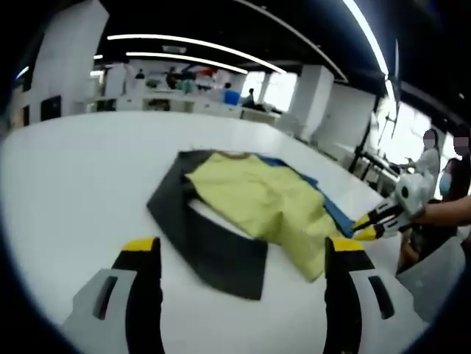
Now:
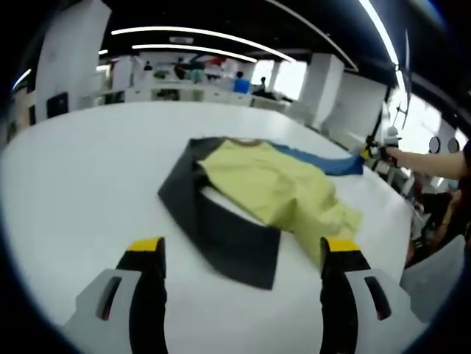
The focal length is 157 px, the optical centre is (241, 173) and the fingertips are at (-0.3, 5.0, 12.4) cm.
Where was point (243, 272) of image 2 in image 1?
[232, 283]
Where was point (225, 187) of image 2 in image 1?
[213, 200]
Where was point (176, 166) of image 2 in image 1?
[164, 178]
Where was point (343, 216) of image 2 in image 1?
[331, 227]
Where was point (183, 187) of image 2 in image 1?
[172, 200]
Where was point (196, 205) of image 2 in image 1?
[185, 217]
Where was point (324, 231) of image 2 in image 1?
[313, 243]
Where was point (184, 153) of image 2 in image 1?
[173, 166]
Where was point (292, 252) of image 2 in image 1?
[280, 264]
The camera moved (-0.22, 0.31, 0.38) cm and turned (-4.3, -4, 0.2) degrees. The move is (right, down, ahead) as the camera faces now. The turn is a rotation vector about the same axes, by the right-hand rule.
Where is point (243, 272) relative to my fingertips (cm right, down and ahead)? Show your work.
In image 1: (232, 283)
Lens distortion: too large to triangulate
Depth by eye ≈ 14.5 cm
Right of the camera ≈ 0.2 cm
Down from the camera ≈ 10.7 cm
From the fingertips = (right, down, depth) - fingertips = (0.2, 10.7, 14.5) - (-0.3, 5.0, 12.4) = (0.5, 5.7, 2.1) cm
Would closing now pinch that exact spot? no
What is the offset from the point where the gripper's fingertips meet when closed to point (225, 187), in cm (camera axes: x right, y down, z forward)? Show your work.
In image 1: (213, 200)
Lens distortion: small
Corrected for the turn = (213, 200) rotated by (4.3, 4, -0.2) degrees = (224, 188)
Shift in x = 224 - 225 = -1 px, too small to triangulate
Depth by eye ≈ 25.5 cm
Right of the camera = (x - centre x) * depth / focal length = (225 - 241) * 25.5 / 157 = -2.6 cm
Down from the camera = (y - centre y) * depth / focal length = (187 - 173) * 25.5 / 157 = 2.3 cm
From the fingertips = (right, down, depth) - fingertips = (-2.6, 2.3, 25.5) - (-0.3, 5.0, 12.4) = (-2.3, -2.7, 13.1) cm
Would closing now pinch that exact spot? no
